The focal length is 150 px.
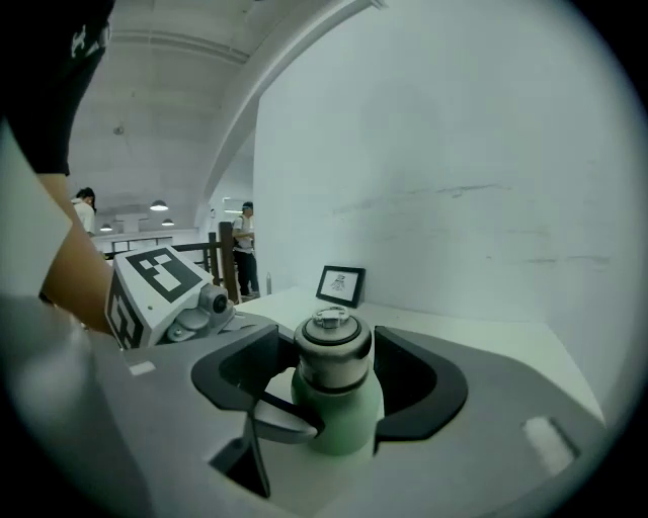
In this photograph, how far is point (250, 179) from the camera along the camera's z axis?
3.906 meters

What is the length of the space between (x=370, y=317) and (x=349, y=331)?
301 mm

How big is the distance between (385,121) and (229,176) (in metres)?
4.539

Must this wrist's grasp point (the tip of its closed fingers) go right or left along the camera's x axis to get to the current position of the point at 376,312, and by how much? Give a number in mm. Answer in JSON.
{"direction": "right", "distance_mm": 141}

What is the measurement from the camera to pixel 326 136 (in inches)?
18.40

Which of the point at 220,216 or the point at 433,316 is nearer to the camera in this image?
the point at 433,316

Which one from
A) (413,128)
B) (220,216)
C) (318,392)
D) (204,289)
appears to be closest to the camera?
(318,392)

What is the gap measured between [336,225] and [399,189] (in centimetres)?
21.4

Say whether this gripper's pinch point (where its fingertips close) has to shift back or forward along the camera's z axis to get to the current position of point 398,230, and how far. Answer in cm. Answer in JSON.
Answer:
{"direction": "forward", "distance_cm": 24.8}

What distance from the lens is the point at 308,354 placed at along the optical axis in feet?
0.264

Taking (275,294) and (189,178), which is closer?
(275,294)

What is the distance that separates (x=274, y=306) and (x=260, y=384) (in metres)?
0.417

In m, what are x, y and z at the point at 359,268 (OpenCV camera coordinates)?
(0.103, 0.042, 0.432)

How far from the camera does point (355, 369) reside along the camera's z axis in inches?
3.23

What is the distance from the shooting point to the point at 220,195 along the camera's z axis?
149.37 inches

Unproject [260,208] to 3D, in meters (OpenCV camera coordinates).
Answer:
(-0.373, -0.265, 0.837)

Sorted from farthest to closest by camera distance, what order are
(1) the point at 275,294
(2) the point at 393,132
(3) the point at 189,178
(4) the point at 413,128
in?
(3) the point at 189,178 → (1) the point at 275,294 → (2) the point at 393,132 → (4) the point at 413,128

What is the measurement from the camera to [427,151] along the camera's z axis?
10.87 inches

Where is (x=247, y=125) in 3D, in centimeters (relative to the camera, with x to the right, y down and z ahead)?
(-78.3, -130.9, 118.6)

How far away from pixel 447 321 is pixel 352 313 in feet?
0.741

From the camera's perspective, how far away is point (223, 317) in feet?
0.384

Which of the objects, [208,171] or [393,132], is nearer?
[393,132]

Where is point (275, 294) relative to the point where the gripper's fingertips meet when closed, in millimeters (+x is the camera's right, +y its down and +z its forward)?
(-175, 101, 442)

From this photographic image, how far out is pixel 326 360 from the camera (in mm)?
77

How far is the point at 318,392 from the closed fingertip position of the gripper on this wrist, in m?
0.048

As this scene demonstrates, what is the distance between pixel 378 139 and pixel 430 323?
19.00 inches

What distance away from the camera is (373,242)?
1.325 feet
